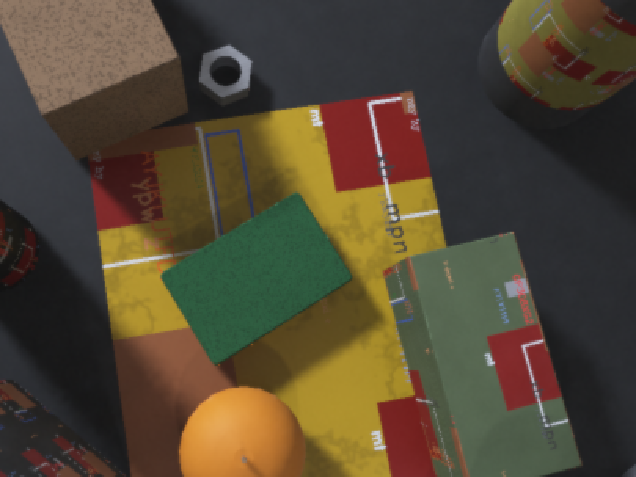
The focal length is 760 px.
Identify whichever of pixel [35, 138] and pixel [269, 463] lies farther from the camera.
pixel [35, 138]
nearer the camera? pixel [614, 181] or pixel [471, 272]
pixel [471, 272]
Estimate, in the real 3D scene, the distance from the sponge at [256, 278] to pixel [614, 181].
~26 cm
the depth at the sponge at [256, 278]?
~46 cm
